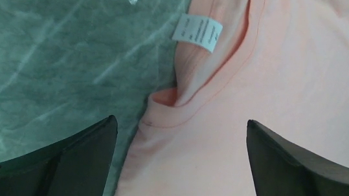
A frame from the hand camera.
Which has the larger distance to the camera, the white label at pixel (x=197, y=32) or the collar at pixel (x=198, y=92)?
the collar
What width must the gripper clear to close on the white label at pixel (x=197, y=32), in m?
0.033 metres
